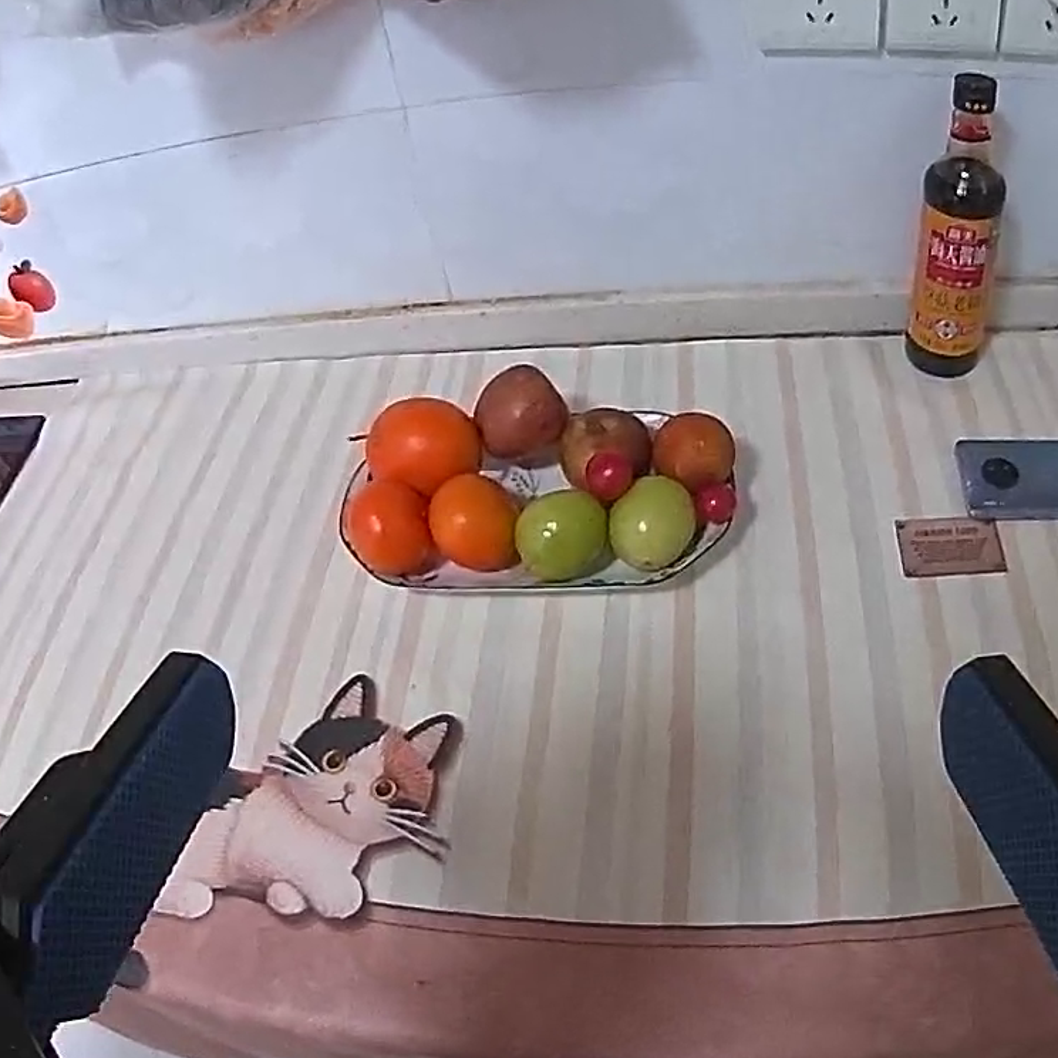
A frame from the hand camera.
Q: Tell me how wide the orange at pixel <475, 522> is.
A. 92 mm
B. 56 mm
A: B.
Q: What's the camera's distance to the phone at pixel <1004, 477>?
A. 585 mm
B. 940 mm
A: A.
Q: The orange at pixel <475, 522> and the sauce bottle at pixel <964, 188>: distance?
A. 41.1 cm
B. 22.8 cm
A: A.
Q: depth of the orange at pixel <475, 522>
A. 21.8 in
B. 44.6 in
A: A.
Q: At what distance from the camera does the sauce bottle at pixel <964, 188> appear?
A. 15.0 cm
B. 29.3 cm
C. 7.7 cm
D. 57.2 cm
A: D.
